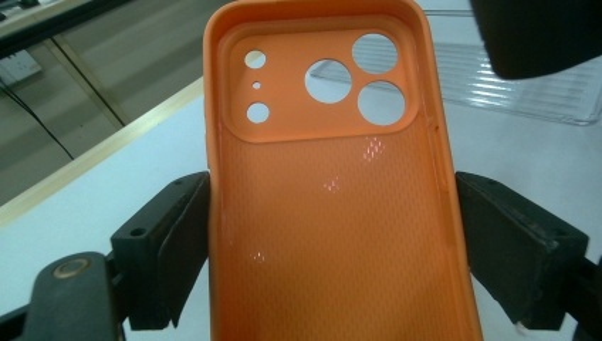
The camera sees the point at (70, 229) at a depth of 27 centimeters.
From the viewpoint of this photo, the point at (435, 14) is 37 centimeters away.
Of the two, the point at (250, 111) and the point at (579, 208), the one nearest the camera is the point at (250, 111).
Relative to the camera, the point at (114, 151) sits at a depth of 39 centimeters.
The offset in depth of the point at (464, 147) relative to the point at (203, 304) is 3 centimeters.
The vector from the point at (70, 229) to the point at (464, 147) has a length of 33 centimeters.
